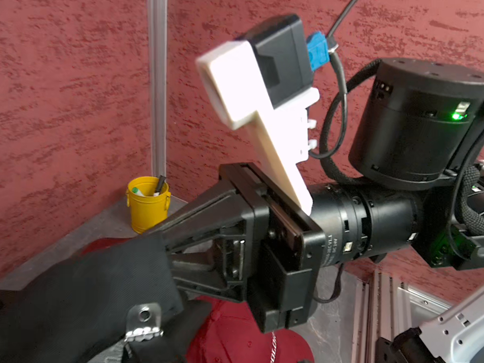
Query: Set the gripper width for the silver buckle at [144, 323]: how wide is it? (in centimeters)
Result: 1.8 centimeters
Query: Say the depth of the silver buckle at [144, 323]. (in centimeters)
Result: 13.7 centimeters
